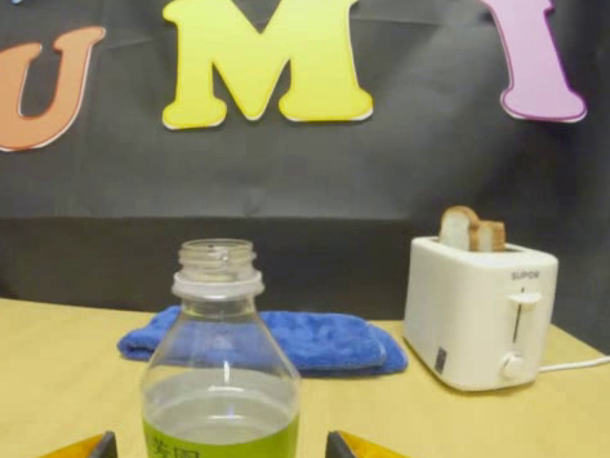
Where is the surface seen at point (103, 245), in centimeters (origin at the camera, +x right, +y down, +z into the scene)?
(-35.9, 3.1, 68.0)

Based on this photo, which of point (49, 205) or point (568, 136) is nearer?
point (568, 136)

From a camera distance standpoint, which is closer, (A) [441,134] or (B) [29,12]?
(A) [441,134]

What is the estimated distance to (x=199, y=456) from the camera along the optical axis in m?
0.118

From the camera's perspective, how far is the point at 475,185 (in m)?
0.597

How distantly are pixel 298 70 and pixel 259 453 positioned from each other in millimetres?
642

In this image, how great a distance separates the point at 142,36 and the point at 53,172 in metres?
0.354

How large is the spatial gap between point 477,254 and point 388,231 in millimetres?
213

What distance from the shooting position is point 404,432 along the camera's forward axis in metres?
0.322

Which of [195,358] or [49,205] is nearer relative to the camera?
[195,358]

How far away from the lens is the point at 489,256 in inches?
15.89

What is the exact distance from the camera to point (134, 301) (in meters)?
0.678

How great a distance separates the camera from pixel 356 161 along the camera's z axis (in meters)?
0.623

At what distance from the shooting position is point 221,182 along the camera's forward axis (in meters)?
0.651

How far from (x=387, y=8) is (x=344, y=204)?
403 mm

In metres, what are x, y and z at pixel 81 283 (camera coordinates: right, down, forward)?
(-0.416, 0.113, 0.690)

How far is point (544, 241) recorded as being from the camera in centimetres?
58.8
